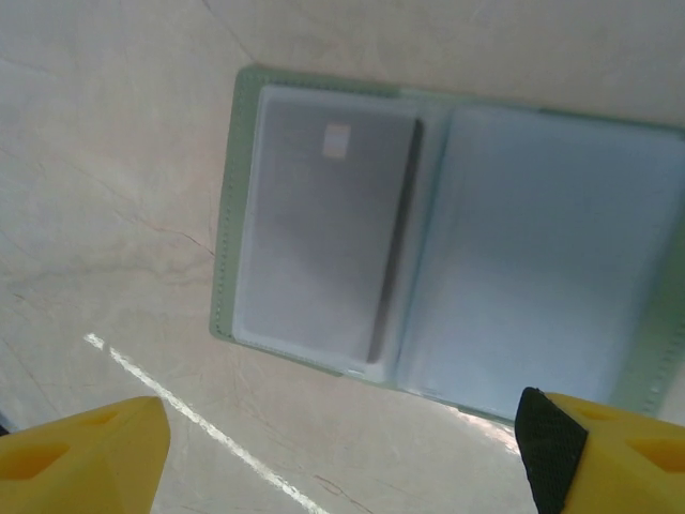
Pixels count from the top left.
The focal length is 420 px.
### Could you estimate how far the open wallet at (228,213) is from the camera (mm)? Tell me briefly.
Roughly 165 millimeters from the viewpoint.

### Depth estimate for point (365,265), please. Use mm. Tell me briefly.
Roughly 148 millimeters from the viewpoint.

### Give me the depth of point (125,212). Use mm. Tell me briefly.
Estimated at 178 millimeters.

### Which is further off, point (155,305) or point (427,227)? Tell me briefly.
Point (155,305) is further.

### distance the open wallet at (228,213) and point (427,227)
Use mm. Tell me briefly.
My estimate is 77 millimeters.

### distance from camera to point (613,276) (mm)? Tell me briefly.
Around 129 millimeters.

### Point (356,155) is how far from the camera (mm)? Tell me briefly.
I'd estimate 144 millimeters.

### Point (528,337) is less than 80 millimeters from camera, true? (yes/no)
No

